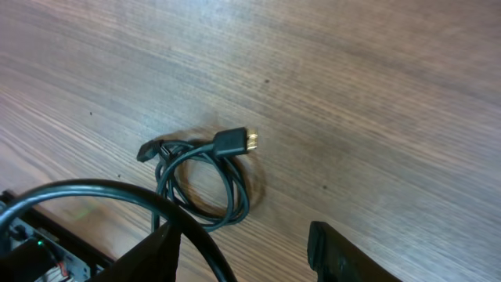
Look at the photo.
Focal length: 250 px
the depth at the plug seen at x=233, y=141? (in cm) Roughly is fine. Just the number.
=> 23
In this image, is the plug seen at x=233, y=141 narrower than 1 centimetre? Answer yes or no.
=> no
